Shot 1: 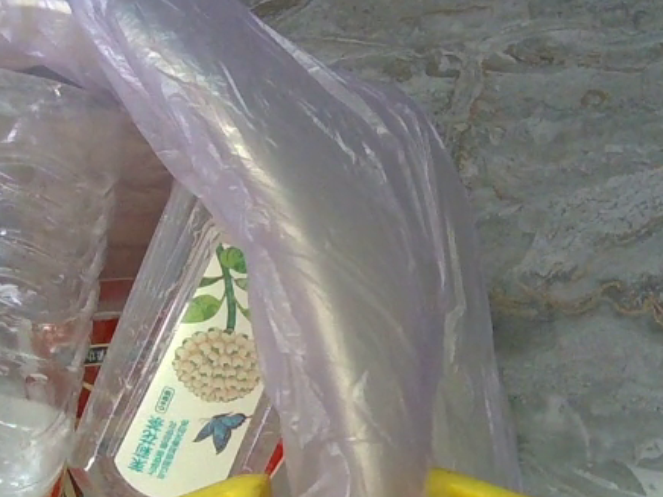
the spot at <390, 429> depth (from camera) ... 3 inches
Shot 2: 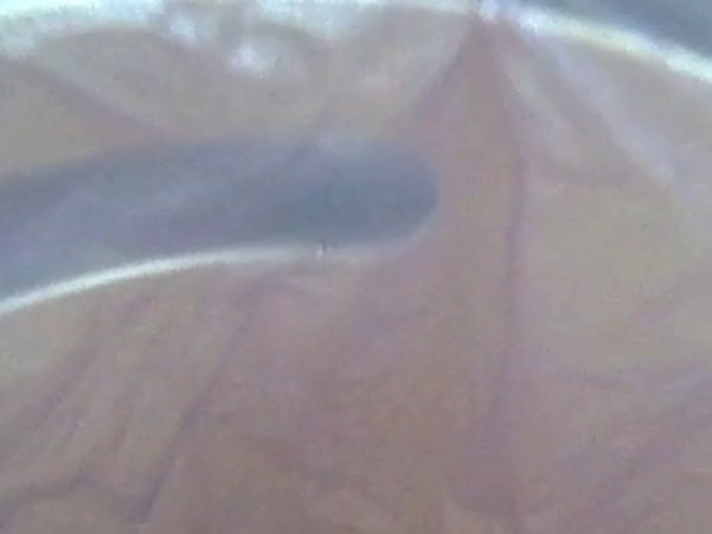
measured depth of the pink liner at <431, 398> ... 9 inches
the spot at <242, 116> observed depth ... 6 inches
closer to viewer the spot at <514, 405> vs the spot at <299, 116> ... The spot at <299, 116>
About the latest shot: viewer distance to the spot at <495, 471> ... 9 inches
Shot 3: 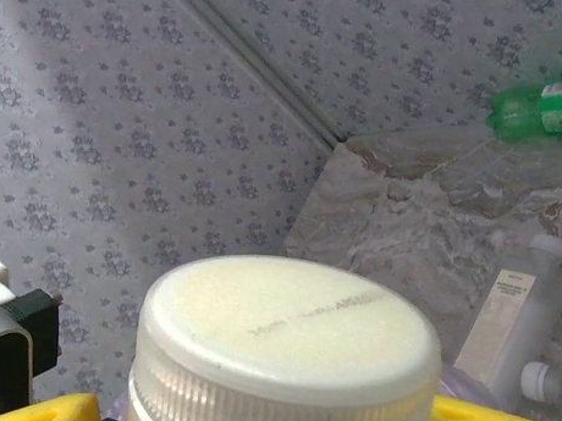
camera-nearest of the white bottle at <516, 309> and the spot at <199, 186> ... The white bottle at <516, 309>
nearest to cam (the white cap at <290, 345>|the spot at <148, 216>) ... The white cap at <290, 345>
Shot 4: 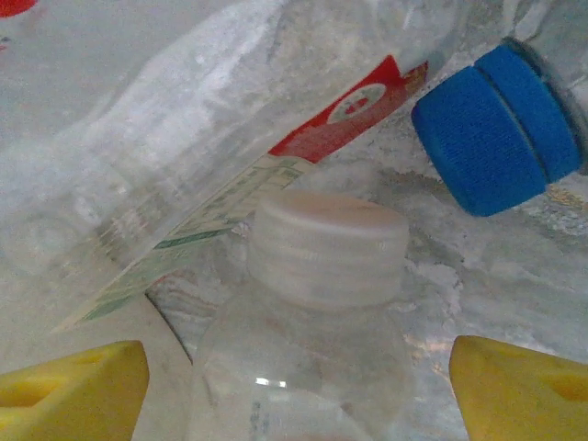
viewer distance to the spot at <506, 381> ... 3 inches
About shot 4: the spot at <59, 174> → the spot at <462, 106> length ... 3 inches
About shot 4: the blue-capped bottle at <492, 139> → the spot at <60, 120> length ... 3 inches
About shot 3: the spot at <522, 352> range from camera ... 17 inches
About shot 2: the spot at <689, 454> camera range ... 8 inches
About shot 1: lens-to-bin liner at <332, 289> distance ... 4 inches
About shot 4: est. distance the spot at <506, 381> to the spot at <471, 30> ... 3 inches
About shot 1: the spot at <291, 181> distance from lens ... 4 inches
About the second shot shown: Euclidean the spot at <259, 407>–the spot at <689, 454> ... 4 inches
